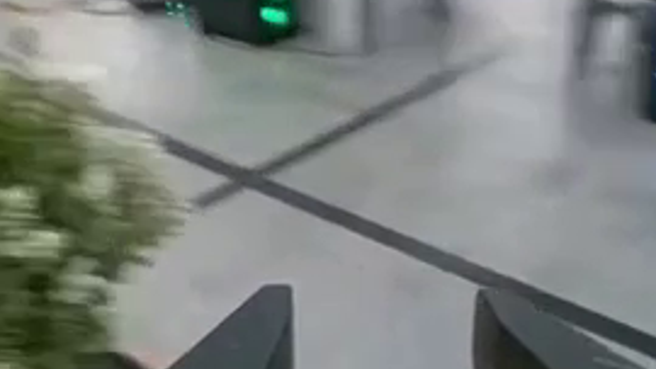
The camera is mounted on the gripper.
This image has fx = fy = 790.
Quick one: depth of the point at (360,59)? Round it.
Its depth is about 338 centimeters.
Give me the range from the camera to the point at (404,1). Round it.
Estimated at 402 centimeters.
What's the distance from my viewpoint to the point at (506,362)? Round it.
It's about 9 centimeters away.
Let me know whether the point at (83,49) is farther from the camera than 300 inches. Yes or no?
no
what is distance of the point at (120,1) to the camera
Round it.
428 centimeters from the camera.
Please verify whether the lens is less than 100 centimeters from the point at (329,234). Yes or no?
no
